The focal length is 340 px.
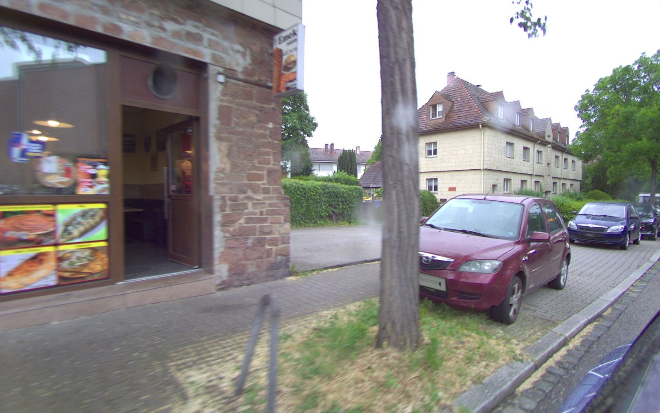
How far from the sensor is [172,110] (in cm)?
459

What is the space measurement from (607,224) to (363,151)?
6203cm

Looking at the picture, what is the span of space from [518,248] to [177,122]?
5.07 metres

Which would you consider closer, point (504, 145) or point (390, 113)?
point (390, 113)

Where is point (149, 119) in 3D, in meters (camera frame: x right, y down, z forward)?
(-4.62, -2.08, 8.96)

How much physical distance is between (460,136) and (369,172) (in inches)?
477

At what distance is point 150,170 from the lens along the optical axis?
393 inches

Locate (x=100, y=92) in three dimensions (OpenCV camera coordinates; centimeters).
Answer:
(-269, -126, 407)

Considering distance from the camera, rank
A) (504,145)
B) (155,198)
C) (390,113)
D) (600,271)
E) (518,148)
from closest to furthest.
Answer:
(390,113), (600,271), (155,198), (504,145), (518,148)

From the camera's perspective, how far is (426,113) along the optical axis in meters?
2.75

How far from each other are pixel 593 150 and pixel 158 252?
24514 mm

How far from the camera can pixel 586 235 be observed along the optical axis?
36.4 ft

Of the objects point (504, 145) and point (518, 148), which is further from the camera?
point (518, 148)

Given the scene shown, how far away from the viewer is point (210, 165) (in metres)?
4.66

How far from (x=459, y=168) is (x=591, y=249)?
587 inches

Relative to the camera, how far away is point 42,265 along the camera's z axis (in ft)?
12.1

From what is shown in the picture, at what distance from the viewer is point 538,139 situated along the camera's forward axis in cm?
2961

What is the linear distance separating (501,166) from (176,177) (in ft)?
78.7

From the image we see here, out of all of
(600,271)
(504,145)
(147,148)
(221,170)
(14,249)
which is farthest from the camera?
(504,145)

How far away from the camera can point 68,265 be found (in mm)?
3831

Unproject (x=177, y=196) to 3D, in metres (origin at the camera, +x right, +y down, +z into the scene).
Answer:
(-2.34, -0.09, 5.42)

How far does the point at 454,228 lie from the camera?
466 centimetres

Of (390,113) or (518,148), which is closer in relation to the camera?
(390,113)
